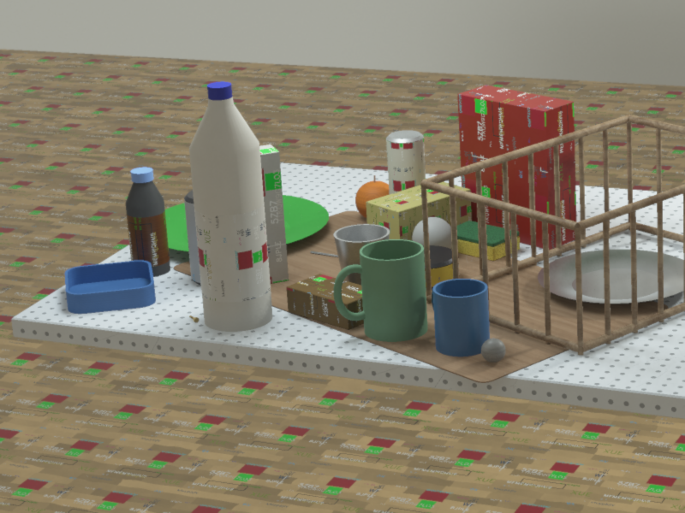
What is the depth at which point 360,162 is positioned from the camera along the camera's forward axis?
658.5 centimetres

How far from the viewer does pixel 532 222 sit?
2.795 m

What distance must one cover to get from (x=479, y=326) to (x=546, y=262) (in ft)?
0.362

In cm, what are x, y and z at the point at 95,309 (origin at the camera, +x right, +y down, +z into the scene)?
(-32.4, 6.9, 274.7)

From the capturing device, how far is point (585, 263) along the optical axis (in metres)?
2.779

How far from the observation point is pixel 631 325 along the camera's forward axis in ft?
8.382

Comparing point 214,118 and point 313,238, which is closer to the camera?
point 214,118

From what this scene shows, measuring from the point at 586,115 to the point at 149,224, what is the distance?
4255 mm

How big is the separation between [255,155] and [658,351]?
1.803 feet

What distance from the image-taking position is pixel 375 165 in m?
6.549

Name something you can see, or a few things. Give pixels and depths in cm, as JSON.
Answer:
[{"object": "ball", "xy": [493, 350], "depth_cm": 248.3}, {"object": "bottle", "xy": [147, 222], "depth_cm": 284.3}]

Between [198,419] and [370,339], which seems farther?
[198,419]

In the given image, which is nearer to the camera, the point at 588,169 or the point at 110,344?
the point at 110,344

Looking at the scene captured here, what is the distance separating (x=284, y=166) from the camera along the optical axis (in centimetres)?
333.1

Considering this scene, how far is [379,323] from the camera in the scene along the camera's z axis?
2.580 m

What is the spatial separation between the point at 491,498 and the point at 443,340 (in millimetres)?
1802

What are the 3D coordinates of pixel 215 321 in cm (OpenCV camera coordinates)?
(-16.1, 8.3, 265.8)

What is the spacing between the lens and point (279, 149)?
6.786 meters
